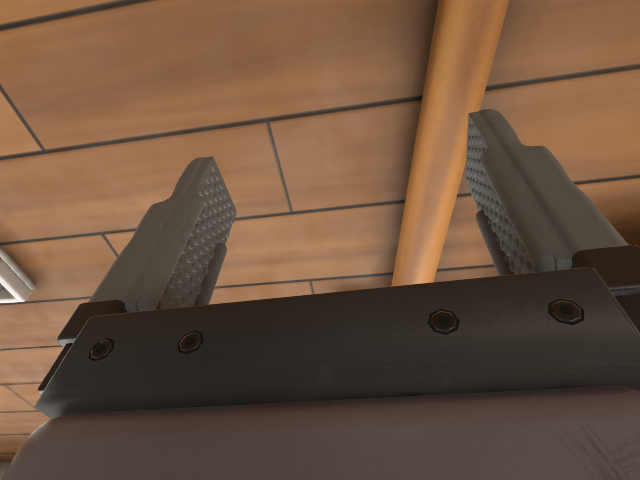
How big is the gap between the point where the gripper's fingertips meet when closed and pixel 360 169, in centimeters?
6.5

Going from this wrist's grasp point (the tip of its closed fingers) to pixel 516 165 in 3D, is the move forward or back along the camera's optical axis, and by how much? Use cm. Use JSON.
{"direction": "back", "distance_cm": 4.7}

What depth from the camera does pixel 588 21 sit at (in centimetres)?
16.1

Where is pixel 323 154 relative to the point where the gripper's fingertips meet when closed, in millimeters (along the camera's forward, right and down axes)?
(57, -6, -18)

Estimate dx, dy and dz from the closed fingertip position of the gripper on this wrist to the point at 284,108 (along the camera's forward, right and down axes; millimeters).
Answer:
(41, -26, -37)

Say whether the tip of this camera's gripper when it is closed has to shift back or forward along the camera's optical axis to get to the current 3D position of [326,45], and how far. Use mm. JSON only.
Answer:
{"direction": "forward", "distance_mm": 21}

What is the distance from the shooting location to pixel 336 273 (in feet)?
0.878

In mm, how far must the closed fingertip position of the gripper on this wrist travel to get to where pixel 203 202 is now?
54

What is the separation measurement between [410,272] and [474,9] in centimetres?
13.7

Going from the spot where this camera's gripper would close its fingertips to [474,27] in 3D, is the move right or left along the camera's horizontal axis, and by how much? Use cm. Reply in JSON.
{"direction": "right", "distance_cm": 4.9}

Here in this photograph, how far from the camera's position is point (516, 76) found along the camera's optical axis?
0.177 m

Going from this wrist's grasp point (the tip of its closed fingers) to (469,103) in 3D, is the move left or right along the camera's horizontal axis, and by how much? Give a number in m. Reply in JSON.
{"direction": "right", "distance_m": 0.055}

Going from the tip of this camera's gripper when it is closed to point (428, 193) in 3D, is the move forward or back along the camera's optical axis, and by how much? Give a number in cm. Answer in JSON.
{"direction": "forward", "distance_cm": 4.1}

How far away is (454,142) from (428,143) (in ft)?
0.037

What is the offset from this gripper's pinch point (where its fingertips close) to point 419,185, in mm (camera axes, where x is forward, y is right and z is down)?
(42, 42, 1)

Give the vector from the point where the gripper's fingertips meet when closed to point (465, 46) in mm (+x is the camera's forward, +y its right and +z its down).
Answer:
(-4, 48, -45)

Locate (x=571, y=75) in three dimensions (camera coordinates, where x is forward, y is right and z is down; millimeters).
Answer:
(175, 115, -75)

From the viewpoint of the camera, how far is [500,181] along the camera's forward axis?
0.102 m

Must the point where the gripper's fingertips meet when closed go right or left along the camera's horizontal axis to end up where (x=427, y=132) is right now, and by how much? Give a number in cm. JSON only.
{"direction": "right", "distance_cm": 4.1}
